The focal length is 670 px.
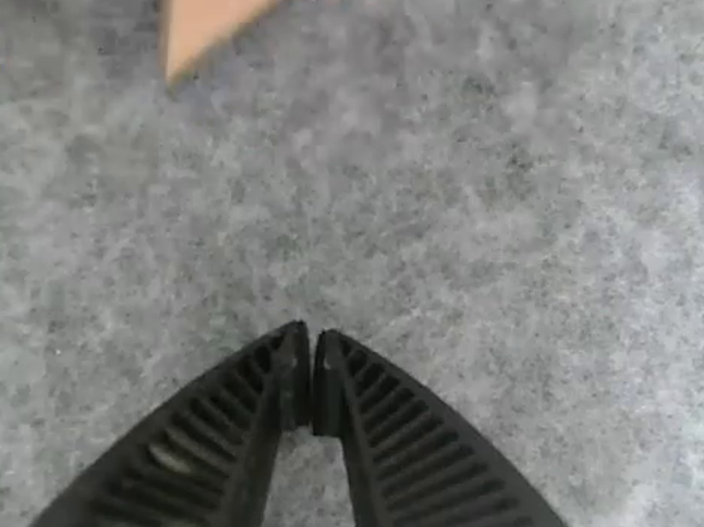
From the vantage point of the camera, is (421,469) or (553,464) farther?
(553,464)

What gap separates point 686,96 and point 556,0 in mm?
36

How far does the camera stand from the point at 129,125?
0.423ft

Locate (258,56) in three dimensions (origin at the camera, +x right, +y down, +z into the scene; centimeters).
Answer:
(-1.9, -4.1, 13.3)

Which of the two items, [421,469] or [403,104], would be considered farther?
[403,104]

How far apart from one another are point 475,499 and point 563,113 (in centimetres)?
8.8

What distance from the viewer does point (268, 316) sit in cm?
13.2

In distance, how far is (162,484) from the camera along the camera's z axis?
88mm

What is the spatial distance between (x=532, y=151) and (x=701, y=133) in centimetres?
4.0

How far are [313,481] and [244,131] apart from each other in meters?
0.070

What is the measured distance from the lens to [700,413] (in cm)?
14.6

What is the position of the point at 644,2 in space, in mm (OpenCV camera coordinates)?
(64, -57, 145)

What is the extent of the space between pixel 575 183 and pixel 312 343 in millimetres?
65

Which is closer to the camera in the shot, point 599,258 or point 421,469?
point 421,469

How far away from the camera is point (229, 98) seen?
0.432 feet

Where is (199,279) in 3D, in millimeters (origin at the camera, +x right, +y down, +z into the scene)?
(-29, 3, 131)

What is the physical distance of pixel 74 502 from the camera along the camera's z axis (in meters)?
0.082

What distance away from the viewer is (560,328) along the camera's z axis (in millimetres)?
141

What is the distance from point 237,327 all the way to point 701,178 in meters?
0.104

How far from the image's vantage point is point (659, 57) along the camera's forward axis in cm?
14.5

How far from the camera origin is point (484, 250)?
5.46 inches
